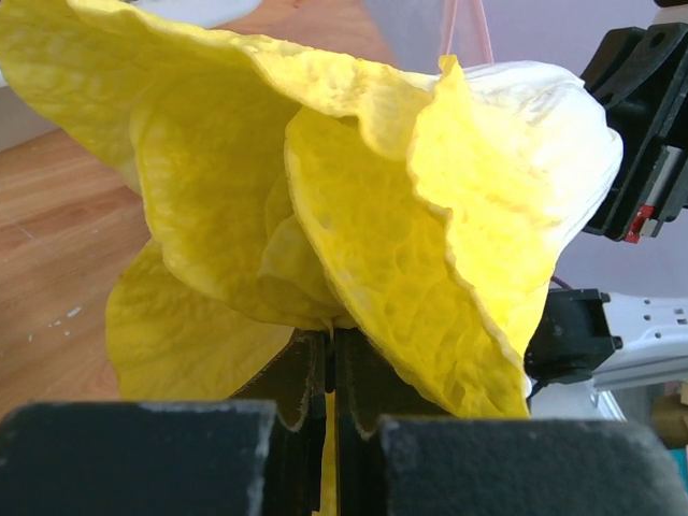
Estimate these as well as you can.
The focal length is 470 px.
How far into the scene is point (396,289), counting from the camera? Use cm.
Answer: 9.3
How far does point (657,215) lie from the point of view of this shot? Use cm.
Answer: 22.6
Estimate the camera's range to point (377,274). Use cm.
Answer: 9.4
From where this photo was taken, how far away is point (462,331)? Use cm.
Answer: 9.0
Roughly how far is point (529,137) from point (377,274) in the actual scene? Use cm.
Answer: 7.7
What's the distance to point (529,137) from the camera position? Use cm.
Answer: 13.9
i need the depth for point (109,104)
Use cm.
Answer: 10.2
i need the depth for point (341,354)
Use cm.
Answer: 10.1
